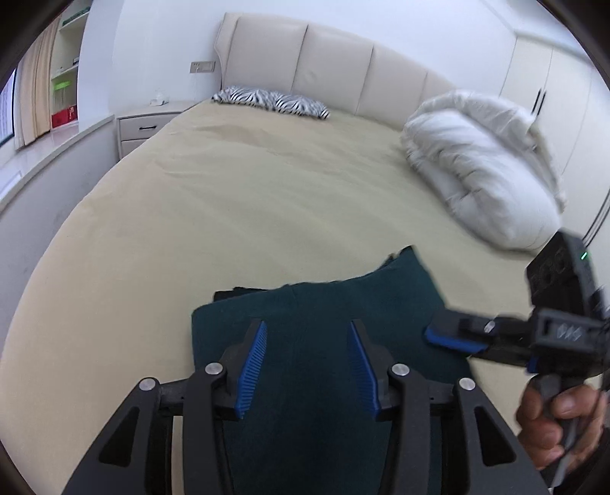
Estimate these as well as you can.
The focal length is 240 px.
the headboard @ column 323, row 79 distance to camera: 110 centimetres
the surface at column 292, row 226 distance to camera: 31 centimetres
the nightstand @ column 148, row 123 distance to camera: 95 centimetres
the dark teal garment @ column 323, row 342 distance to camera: 19 centimetres
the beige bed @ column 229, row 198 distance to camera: 33 centimetres
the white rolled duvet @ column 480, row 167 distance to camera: 41 centimetres
